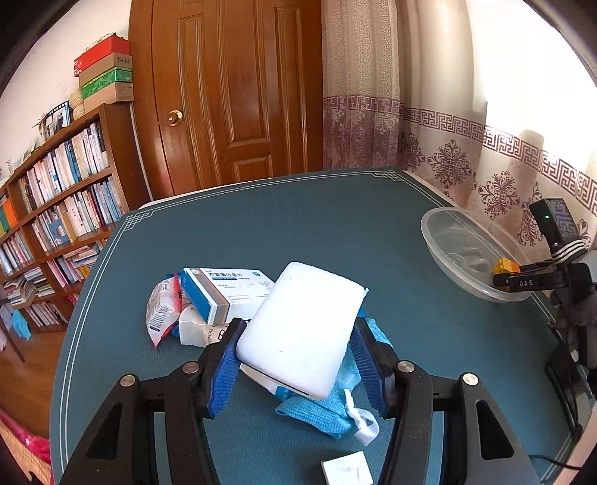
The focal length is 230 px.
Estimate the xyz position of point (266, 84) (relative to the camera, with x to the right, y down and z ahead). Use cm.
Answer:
(-14.2, -74.3, 74.2)

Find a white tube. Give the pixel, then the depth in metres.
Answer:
(197,330), 0.192 metres

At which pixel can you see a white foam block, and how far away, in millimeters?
(302, 328), 98 millimeters

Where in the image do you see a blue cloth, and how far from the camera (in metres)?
(316, 406), 0.140 metres

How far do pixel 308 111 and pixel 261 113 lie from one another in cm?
20.8

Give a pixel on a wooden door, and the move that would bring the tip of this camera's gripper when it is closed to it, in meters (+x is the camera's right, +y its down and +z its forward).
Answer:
(231, 90), offset (-0.283, -0.744, 0.589)

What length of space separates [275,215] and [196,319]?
261 mm

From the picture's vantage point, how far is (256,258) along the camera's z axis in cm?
31.9

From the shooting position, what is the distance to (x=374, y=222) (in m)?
0.381

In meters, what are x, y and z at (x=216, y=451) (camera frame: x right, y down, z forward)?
(-0.071, 0.161, 0.136)

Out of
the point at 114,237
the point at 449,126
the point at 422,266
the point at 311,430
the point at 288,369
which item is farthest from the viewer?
the point at 449,126

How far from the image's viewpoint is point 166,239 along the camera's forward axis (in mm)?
365

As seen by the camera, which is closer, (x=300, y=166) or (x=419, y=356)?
(x=419, y=356)

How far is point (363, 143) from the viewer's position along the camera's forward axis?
0.593 m

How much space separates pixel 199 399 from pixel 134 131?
111.8cm

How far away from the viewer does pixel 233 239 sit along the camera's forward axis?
0.354 metres

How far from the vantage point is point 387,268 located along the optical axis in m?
0.298

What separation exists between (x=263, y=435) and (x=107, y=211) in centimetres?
106.7

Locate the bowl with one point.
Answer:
[435, 239]

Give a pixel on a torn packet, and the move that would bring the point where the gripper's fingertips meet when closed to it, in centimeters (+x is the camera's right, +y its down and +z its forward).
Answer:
(163, 309), offset (-13.8, 1.3, 6.8)

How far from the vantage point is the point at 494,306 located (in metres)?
0.229

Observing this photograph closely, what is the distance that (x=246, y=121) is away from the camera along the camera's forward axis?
2.715ft
